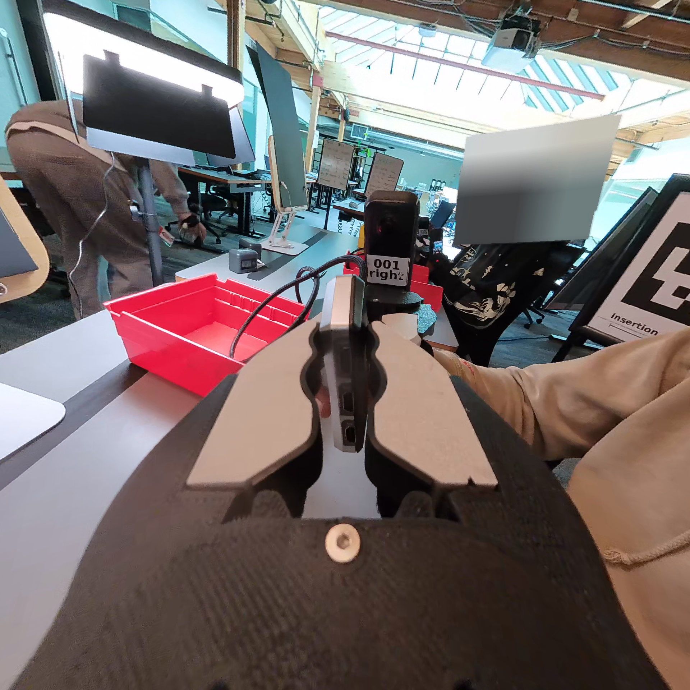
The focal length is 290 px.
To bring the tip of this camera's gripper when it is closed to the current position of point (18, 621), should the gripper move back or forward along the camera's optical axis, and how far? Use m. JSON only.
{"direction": "forward", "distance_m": 0.067}

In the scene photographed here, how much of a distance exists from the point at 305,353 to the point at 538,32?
5287mm

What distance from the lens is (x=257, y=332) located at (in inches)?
23.15

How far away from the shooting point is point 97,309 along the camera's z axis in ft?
4.571

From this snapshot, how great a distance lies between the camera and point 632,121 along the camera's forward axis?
4757mm

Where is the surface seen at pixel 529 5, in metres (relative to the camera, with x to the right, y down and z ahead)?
(2.113, -3.879, 3.308)

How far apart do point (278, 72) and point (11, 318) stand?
1.864m

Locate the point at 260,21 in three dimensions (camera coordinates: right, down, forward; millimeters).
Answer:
(-1375, -5251, 4702)

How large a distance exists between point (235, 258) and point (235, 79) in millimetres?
464

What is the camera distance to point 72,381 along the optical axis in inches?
16.04

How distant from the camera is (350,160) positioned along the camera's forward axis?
2316 mm

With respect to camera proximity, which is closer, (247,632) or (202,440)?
(247,632)

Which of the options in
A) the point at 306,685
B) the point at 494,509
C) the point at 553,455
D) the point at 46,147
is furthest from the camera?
the point at 46,147

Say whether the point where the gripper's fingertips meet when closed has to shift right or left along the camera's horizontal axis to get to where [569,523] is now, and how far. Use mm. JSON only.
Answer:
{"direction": "right", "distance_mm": 44}

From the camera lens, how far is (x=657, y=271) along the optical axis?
0.531 metres

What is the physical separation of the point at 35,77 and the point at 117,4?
5.863ft

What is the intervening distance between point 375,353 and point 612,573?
0.362m

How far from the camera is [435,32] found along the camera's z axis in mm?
3932

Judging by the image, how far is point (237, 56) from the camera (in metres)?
4.206

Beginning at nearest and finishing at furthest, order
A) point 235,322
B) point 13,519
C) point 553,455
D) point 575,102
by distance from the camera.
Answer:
point 13,519
point 553,455
point 235,322
point 575,102

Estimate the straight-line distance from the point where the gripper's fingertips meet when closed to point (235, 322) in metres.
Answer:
0.507

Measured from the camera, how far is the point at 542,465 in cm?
6.8

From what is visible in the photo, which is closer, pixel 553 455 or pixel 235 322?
pixel 553 455

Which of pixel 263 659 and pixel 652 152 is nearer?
pixel 263 659

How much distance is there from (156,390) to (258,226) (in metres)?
4.701

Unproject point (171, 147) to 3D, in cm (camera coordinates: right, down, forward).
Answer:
(-35.7, -40.6, 59.4)

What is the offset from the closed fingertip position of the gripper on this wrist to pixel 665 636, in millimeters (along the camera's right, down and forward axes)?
(256, 241, 86)
